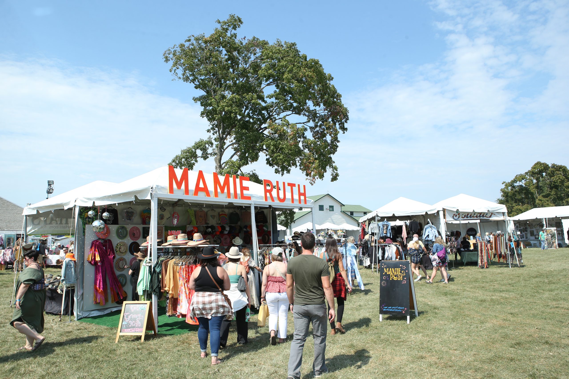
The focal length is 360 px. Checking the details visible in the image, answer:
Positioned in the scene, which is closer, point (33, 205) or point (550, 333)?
point (550, 333)

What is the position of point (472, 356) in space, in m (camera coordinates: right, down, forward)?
(2.36, 2.10, 4.48)

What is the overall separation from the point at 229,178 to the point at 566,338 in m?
6.32

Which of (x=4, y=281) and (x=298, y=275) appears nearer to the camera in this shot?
(x=298, y=275)

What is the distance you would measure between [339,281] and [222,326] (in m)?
2.05

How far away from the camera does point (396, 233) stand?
1658 cm

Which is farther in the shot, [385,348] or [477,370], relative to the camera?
[385,348]

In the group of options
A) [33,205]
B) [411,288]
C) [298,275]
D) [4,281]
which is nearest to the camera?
[298,275]

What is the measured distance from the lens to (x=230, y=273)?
5328 mm

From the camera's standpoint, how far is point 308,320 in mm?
3924

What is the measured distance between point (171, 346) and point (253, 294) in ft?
5.35

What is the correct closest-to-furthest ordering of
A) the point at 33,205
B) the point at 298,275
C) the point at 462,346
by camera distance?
the point at 298,275 < the point at 462,346 < the point at 33,205

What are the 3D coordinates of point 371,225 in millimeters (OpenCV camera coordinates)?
(3614, 1522, 14906)

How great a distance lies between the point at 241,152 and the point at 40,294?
1329 centimetres

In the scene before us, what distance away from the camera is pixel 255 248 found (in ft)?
26.9

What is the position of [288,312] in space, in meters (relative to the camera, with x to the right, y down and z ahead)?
(0.09, 2.64, 7.64)

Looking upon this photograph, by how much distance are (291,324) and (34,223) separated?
9119 mm

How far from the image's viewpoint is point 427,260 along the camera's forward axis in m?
11.0

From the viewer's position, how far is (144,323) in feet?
18.7

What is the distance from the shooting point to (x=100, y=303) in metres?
7.76

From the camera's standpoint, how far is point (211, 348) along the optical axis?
15.1 feet

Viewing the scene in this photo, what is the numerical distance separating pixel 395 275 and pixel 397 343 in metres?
1.53

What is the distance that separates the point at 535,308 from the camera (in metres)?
6.78
